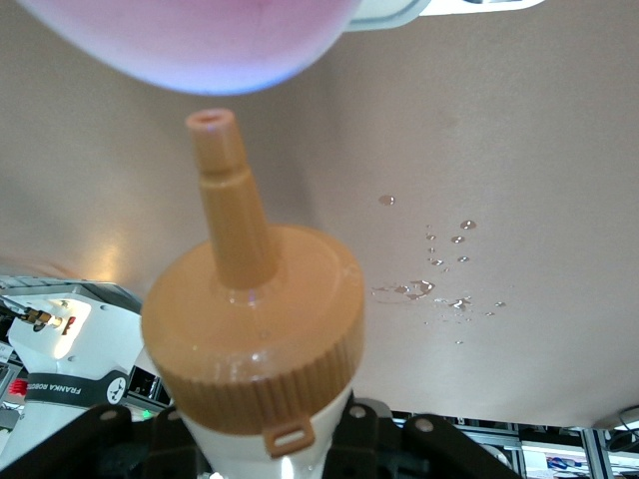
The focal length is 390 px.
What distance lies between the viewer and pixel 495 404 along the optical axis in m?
0.900

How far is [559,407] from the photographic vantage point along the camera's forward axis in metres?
0.860

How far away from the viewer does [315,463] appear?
0.095m

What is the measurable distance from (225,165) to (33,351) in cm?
63.2

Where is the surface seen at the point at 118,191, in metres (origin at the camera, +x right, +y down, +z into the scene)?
(-0.181, -0.045, 0.341)

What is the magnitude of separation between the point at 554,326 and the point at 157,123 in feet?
1.637

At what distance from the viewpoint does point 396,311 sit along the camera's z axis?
0.497m

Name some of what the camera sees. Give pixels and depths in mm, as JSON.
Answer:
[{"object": "orange nozzle cap", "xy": [251, 319], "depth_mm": 78}, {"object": "pink cup", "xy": [191, 41], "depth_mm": 94}]

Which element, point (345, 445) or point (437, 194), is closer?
point (345, 445)

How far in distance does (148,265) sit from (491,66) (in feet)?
1.375

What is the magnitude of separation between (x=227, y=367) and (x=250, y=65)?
67mm

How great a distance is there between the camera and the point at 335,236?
364 mm

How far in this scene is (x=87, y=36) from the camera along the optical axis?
0.082 meters

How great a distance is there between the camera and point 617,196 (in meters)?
0.276

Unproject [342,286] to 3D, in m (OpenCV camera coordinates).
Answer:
(0.004, 0.010, 0.083)

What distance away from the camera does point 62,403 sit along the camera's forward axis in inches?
19.80

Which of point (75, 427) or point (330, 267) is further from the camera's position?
point (75, 427)
